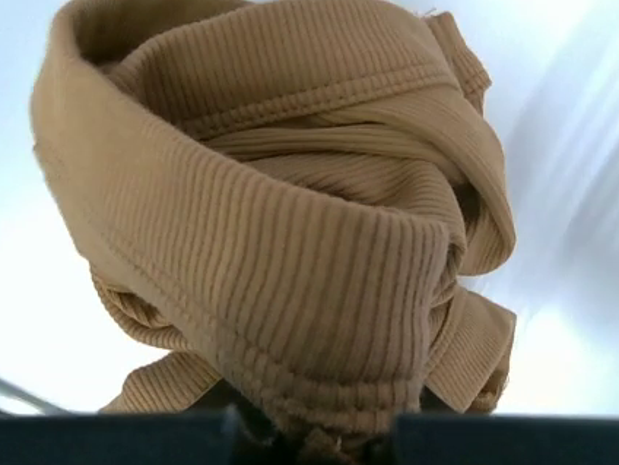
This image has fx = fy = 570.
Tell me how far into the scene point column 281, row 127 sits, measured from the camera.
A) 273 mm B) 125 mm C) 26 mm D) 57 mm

B

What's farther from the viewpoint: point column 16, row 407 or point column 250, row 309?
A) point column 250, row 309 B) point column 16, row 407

B

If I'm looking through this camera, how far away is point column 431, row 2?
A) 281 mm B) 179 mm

A

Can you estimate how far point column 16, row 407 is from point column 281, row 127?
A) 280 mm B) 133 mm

A

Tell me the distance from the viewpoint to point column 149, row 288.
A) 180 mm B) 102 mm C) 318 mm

B

